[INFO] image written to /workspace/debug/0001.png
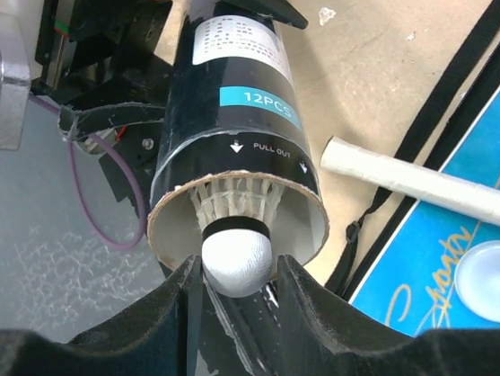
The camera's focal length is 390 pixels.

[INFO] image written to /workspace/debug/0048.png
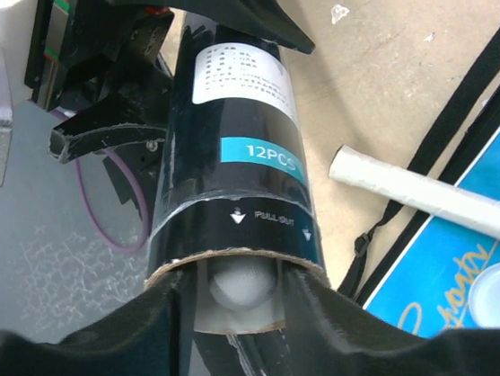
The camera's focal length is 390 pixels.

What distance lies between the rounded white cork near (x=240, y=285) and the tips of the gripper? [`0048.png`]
1.6 cm
